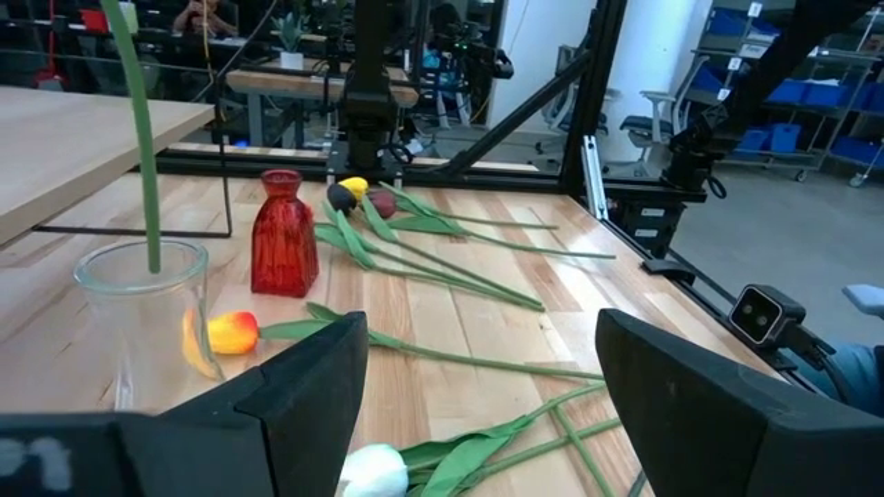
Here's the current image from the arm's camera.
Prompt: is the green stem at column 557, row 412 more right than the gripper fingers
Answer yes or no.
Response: Yes

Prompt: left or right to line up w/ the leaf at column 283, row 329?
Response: Left

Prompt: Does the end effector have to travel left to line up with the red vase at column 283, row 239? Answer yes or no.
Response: Yes

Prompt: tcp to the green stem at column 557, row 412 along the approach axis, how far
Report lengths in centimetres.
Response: 17.7cm

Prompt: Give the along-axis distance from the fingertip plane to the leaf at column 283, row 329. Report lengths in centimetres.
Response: 23.2cm

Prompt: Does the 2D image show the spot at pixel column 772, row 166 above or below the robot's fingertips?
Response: Above

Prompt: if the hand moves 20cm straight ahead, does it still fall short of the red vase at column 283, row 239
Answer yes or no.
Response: Yes

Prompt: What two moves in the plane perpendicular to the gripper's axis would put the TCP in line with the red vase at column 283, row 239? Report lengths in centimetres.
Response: Left by 15.9cm / down by 7.3cm

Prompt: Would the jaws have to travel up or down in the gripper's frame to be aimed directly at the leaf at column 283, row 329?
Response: Down

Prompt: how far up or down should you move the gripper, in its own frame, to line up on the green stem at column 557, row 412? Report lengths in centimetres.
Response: Down by 17.1cm

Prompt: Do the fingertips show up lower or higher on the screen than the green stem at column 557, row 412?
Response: Higher

